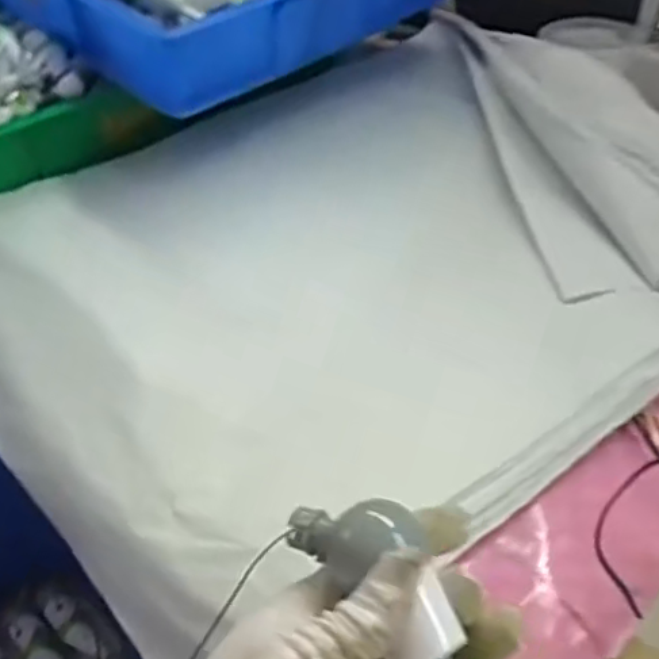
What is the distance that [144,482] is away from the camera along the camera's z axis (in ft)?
1.537

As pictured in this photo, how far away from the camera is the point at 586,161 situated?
61.9cm

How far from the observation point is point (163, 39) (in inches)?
26.03

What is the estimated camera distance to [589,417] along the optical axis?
466 millimetres

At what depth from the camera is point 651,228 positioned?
56.3 centimetres

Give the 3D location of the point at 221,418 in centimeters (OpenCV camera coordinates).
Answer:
(-7.3, 6.1, 50.5)

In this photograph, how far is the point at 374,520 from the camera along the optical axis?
0.274 metres

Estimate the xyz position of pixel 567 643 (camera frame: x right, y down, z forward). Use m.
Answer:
(0.117, 0.156, 0.372)

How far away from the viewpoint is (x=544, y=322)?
0.557 m

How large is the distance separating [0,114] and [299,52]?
29.0cm

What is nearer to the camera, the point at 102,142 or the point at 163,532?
the point at 163,532

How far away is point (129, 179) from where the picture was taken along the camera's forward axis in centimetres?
74.3

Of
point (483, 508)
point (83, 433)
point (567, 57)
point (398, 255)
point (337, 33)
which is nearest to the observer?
point (483, 508)

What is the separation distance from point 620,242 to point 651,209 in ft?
0.095

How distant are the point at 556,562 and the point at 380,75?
0.575 meters

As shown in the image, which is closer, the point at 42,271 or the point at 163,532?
the point at 163,532

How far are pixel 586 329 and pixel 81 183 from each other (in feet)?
1.582

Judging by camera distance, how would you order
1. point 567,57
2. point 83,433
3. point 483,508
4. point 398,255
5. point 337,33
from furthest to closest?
point 337,33, point 567,57, point 398,255, point 83,433, point 483,508

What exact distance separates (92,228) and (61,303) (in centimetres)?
10.2

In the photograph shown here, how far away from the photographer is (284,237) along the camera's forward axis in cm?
66.2

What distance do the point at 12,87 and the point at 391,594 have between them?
64.9cm

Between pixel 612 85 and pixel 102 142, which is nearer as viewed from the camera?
pixel 612 85

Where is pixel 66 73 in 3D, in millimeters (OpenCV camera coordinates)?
(-251, -239, 738)
